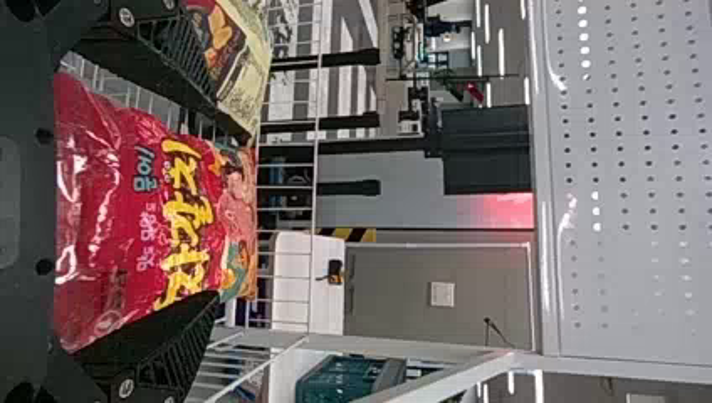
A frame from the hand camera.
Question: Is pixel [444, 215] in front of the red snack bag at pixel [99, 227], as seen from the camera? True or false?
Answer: False

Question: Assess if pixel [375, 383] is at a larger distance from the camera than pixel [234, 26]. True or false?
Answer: True

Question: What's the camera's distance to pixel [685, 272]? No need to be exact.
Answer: 343 millimetres

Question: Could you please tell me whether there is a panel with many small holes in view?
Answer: Yes, there is.

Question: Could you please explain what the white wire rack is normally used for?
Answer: It is normally used for holding or displaying goods.

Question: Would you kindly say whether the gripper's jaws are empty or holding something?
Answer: The jaws are around a shiny red snack bag.

